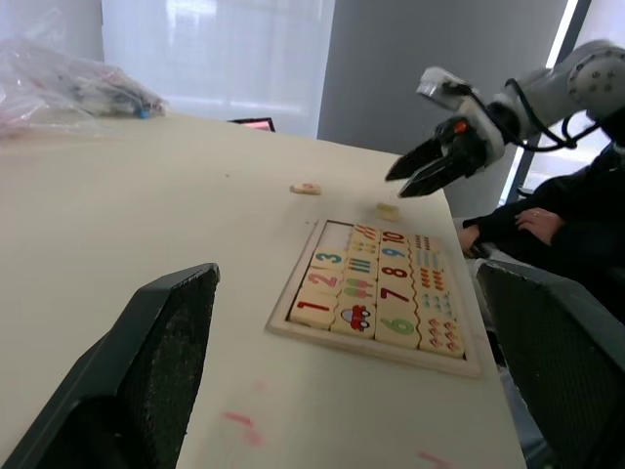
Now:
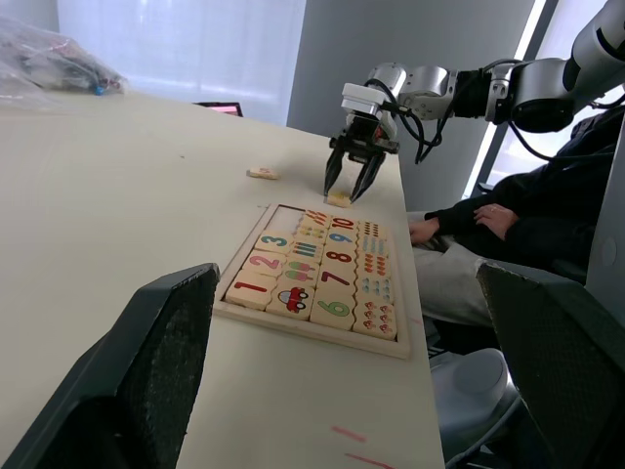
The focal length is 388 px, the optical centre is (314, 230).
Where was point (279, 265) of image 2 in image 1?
[337, 282]
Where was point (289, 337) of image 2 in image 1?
[356, 357]
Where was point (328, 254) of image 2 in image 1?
[383, 270]
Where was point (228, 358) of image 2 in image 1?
[300, 379]
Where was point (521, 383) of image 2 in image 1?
on the gripper
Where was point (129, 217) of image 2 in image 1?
[187, 238]
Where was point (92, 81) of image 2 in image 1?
[136, 106]
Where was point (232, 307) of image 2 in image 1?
[298, 327]
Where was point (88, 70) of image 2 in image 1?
[133, 96]
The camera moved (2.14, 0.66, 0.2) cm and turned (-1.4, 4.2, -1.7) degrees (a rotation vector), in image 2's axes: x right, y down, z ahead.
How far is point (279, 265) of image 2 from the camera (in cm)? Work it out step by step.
In image 1: (337, 282)
Lens distortion: small
Without the rotation = (337, 282) rotated by (1.4, -4.2, 1.7) degrees = (307, 273)
Disparity in x = 307 − 279 = 28 px
Pixels from centre = 307 − 314 = -7 px
Depth = (focal length × move right − pixels from centre × move ahead) ÷ disparity = (388 × 2.14 − (-7) × 0.2) ÷ 28 = (830.32 − (-1.4)) ÷ 28 = 831.72 ÷ 28 = 29.7 cm
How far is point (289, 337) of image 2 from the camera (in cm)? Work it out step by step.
In image 1: (356, 357)
Lens distortion: small
Without the rotation = (356, 357) rotated by (1.4, -4.2, 1.7) degrees = (324, 347)
Disparity in x = 324 − 289 = 35 px
Pixels from centre = 324 − 314 = 10 px
Depth = (focal length × move right − pixels from centre × move ahead) ÷ disparity = (388 × 2.14 − 10 × 0.2) ÷ 35 = (830.32 − 2) ÷ 35 = 828.32 ÷ 35 = 23.7 cm
